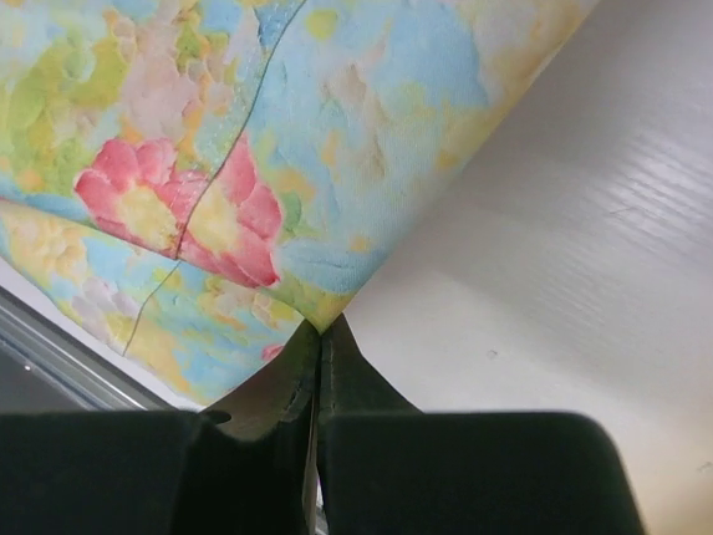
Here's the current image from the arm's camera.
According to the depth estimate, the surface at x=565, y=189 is 6.2in from the camera.
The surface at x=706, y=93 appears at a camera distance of 5.0in.
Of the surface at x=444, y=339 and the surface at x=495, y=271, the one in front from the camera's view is the surface at x=495, y=271.
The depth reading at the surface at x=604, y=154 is 5.7in.
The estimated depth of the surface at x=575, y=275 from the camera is 6.8in.
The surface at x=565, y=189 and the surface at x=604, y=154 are 0.6in apart.
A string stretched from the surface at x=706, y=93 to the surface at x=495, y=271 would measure 3.3in.
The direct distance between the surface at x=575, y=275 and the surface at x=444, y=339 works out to 2.6in.
